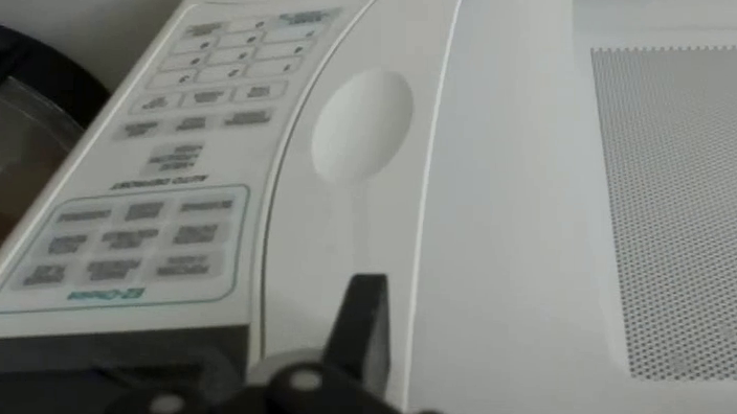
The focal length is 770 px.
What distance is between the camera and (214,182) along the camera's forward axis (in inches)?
9.02

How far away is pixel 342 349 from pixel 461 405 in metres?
0.067

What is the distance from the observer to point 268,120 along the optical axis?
0.249m

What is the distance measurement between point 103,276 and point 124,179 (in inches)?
1.66

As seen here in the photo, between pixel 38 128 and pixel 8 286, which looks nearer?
pixel 8 286

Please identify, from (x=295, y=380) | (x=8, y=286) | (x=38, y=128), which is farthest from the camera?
(x=38, y=128)

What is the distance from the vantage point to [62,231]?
225mm

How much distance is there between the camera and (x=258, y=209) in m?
0.215

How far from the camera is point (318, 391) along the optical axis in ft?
0.369

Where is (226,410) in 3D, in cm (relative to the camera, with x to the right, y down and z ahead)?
(-2.1, 3.0, 11.7)

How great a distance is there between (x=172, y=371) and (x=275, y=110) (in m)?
0.102

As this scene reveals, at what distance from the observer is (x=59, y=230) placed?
227 mm

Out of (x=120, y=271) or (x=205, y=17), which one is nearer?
(x=120, y=271)

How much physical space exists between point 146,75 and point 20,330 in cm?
12.3

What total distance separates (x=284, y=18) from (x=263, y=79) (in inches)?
1.77

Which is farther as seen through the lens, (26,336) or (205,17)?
(205,17)

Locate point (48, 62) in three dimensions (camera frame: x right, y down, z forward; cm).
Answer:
(-16.6, -7.6, 42.4)

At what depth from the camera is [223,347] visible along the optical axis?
0.591ft

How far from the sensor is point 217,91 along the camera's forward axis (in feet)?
0.886

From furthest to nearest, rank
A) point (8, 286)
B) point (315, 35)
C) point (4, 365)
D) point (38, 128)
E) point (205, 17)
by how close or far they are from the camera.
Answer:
1. point (38, 128)
2. point (205, 17)
3. point (315, 35)
4. point (8, 286)
5. point (4, 365)

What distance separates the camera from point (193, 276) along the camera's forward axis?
0.200 metres

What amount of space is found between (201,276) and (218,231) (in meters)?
0.016

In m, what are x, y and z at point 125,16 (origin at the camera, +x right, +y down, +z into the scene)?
(-0.125, -0.099, 0.414)
